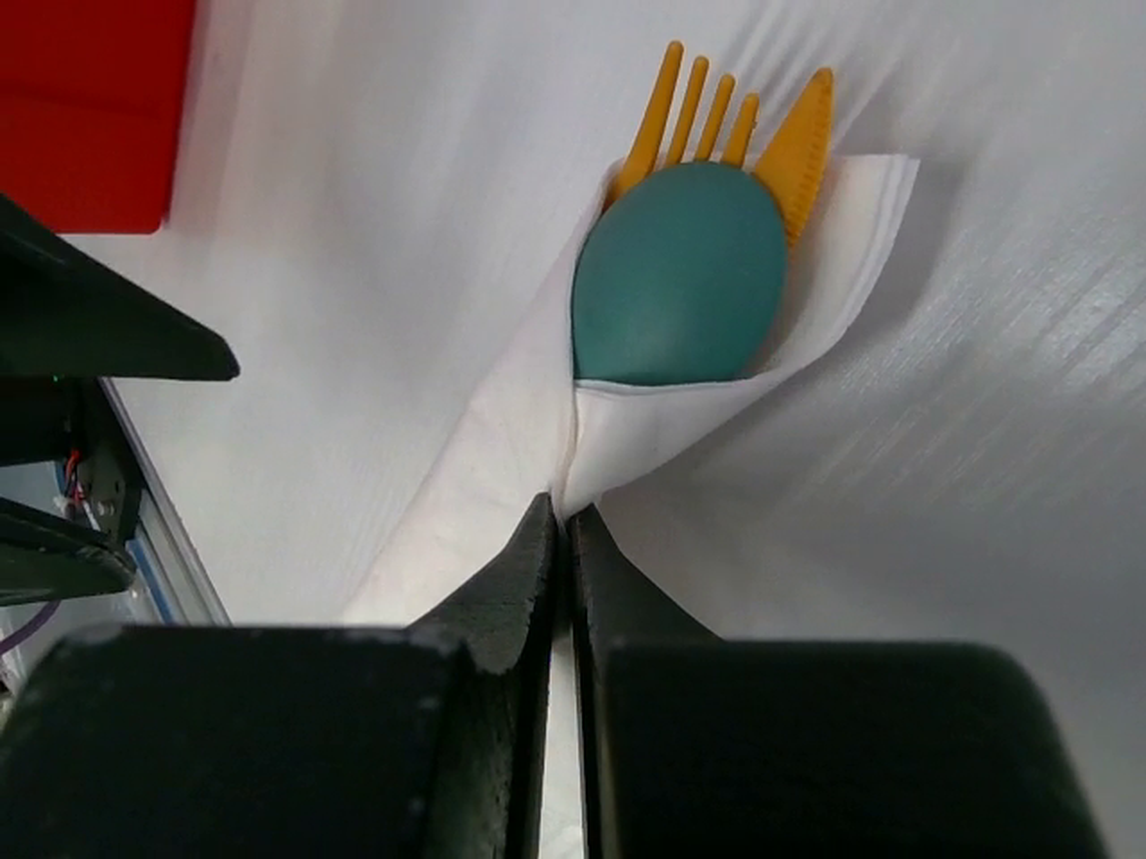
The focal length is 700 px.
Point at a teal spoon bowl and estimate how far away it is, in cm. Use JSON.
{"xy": [683, 267], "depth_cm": 10.3}
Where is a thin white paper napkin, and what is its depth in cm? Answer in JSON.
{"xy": [534, 433], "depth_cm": 13.6}
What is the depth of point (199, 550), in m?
0.356
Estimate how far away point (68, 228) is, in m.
0.293
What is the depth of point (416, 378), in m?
0.212
